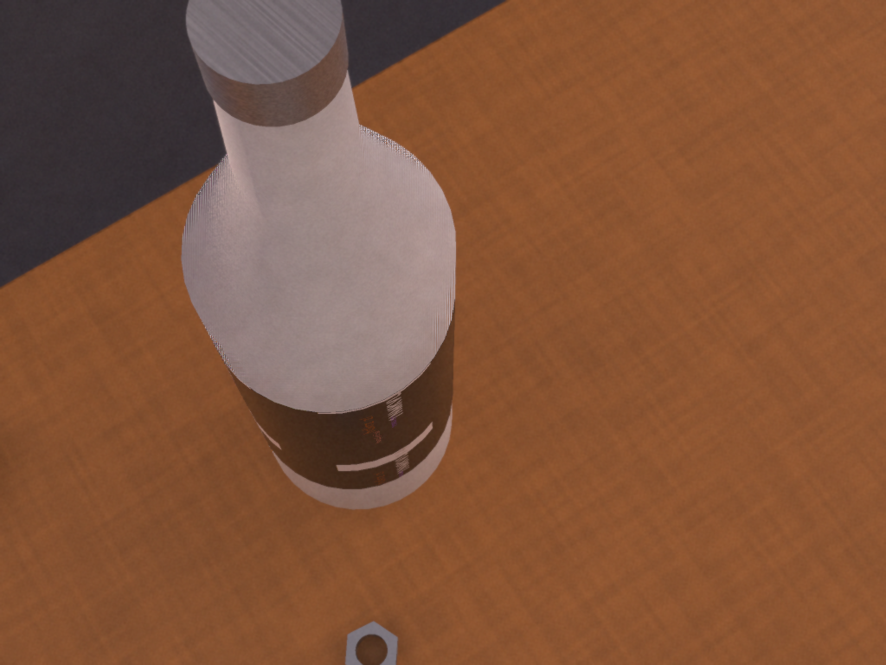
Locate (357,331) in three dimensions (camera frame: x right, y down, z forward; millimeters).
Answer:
(-22, 0, 333)

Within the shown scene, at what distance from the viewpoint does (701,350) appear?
0.542 meters

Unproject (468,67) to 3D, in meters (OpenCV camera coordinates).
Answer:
(0.012, -0.120, 0.585)

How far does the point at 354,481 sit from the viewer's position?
47.0 centimetres

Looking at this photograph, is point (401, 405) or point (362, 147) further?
point (401, 405)

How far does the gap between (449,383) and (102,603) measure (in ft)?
0.572

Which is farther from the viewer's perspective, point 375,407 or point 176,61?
point 176,61

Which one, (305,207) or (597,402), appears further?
(597,402)

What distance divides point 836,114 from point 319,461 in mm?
293

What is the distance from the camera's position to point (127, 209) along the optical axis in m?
1.133

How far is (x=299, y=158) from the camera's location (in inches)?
10.75

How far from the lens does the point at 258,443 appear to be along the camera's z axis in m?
0.529

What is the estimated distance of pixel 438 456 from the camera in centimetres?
51.2

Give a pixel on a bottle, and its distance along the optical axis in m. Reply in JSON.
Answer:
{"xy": [320, 258], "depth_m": 0.311}

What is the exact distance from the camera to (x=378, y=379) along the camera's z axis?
359 mm

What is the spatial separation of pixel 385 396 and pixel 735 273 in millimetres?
230

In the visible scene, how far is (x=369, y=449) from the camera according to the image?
1.402 ft

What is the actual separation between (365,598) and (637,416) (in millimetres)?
133
